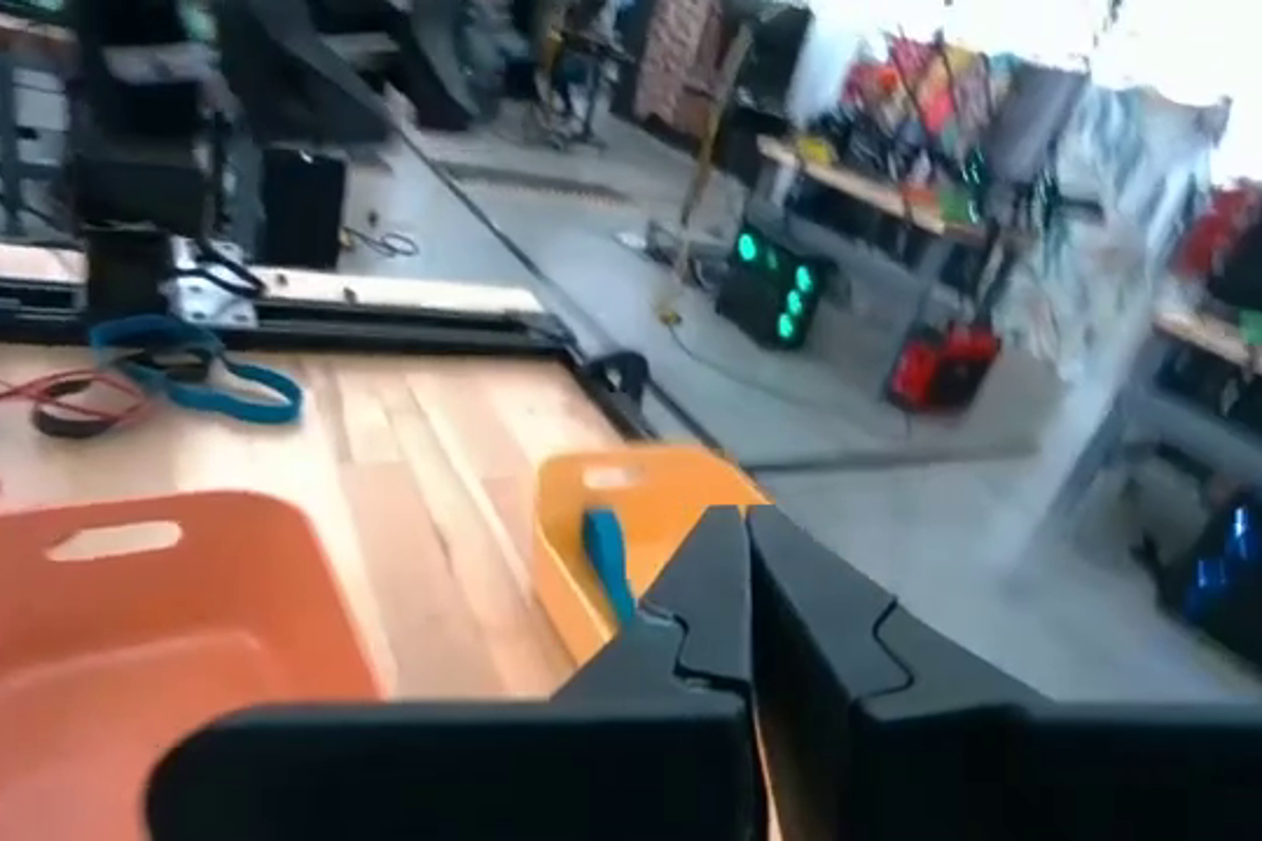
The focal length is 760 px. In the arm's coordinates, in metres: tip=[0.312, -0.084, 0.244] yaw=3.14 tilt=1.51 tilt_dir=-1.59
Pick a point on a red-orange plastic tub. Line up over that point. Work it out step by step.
Red-orange plastic tub: at (85, 655)
Where the gripper would land: below the picture
Error right in the picture: about -0.214 m
Error up in the picture: about 0.168 m
Picture right, in the arm's axes = (cos(yaw), sin(yaw)) = (cos(3.14), sin(3.14)) = (-1.000, 0.002)
Picture up, in the arm's axes = (-sin(yaw), cos(yaw)) = (-0.002, -1.000)
Move = error right * picture right + error up * picture up = -0.214 * (-1.000, 0.002) + 0.168 * (-0.002, -1.000) = (0.214, -0.168) m
Target = tip + move = (0.312, -0.084) + (0.214, -0.168) = (0.526, -0.252) m
Distance to move = sqrt(0.214^2 + (-0.168)^2) = 0.272 m
Already lined up (within 0.02 m)? 0.272 >= 0.02, so no
